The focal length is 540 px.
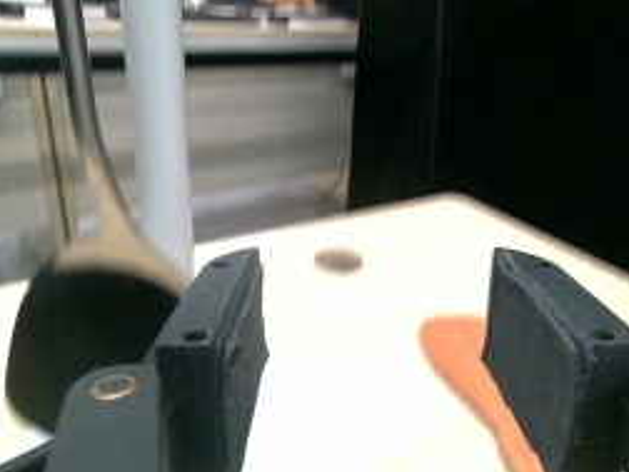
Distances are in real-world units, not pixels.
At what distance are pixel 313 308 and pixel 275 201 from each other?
1.68m

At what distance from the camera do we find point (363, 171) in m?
1.48

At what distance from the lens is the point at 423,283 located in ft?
1.64

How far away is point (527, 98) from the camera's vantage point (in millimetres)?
1311

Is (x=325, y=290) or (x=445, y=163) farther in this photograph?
(x=445, y=163)

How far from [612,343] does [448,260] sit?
1.596ft

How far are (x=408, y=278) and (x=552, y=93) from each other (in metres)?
0.96

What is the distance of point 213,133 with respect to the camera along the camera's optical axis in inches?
62.47

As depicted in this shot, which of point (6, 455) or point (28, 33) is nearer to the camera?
point (6, 455)

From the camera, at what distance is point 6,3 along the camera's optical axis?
4.397 ft

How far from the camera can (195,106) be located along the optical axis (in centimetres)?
152.0

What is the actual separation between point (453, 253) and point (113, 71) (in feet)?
2.40

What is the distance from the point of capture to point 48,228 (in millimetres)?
1408

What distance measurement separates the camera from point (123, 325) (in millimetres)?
168

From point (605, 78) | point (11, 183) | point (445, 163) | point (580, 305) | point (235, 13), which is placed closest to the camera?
point (580, 305)

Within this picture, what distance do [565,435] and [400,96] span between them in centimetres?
141.1

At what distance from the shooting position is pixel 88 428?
0.192ft

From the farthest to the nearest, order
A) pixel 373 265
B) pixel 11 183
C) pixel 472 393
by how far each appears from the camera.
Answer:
1. pixel 11 183
2. pixel 373 265
3. pixel 472 393

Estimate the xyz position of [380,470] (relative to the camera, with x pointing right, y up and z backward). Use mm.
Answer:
(38, -136, -305)

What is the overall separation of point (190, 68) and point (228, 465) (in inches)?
43.29

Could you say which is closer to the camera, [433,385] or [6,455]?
[6,455]

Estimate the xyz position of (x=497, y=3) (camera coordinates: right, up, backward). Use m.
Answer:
(0.455, 0.574, -1.346)

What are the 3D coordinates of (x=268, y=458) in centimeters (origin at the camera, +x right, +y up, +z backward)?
(-2.6, -12.4, -29.7)
